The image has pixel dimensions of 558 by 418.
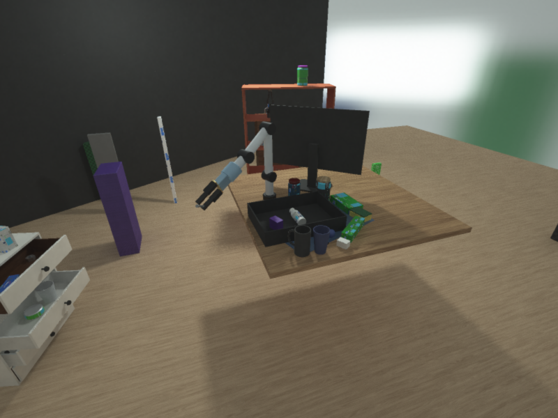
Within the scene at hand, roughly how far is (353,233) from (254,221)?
1.503ft

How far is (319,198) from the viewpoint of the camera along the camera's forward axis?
157.8 cm

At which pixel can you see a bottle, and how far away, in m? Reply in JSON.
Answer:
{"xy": [297, 217], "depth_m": 1.411}

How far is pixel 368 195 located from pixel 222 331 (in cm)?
120.8

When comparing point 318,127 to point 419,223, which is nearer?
point 419,223

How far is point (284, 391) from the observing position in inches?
57.41

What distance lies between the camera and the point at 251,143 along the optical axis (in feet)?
4.70

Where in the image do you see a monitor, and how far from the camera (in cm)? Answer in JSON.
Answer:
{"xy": [319, 140], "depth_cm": 167.9}

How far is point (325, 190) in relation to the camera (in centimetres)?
158.1

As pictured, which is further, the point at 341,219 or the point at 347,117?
the point at 347,117

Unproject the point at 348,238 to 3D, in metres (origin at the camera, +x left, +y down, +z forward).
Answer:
(-0.307, 0.131, 1.283)

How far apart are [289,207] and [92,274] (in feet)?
5.68

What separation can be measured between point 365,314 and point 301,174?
3.349 feet

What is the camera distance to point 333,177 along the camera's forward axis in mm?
1975

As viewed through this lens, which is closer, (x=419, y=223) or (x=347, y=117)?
(x=419, y=223)

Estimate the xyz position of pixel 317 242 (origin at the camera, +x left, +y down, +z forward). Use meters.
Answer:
(-0.157, 0.135, 1.181)

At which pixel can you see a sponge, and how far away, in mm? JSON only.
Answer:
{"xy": [360, 213], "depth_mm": 1447}

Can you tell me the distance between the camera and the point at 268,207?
1.53m

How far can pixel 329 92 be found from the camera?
2.53 m

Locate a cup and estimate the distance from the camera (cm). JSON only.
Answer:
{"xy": [321, 239], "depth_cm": 116.7}

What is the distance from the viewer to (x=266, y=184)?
1.62 meters
